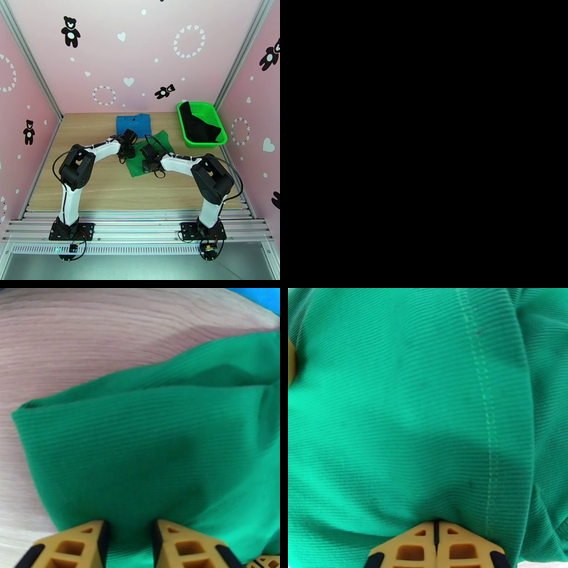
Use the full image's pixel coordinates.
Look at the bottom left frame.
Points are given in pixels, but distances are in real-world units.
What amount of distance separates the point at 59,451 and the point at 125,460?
27 mm

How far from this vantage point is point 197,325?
0.090 meters

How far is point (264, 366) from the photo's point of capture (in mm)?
98

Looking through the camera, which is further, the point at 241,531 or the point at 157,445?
the point at 241,531

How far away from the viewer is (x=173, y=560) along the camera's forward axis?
0.183 feet

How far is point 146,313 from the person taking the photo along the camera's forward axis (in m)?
0.084

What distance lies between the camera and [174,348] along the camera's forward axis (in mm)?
89

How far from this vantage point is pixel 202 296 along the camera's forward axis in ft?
0.291

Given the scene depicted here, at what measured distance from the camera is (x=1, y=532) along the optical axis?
0.264ft

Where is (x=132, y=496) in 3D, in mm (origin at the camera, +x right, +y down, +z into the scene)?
(-3, 30, 81)

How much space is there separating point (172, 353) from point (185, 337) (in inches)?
0.48

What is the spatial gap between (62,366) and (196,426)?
6.5 centimetres

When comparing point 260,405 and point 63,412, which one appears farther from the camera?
point 260,405

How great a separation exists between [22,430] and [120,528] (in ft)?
0.212

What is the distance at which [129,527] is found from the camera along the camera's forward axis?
0.278ft

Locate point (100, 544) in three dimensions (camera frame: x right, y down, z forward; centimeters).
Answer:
(-1.6, 4.8, 6.8)
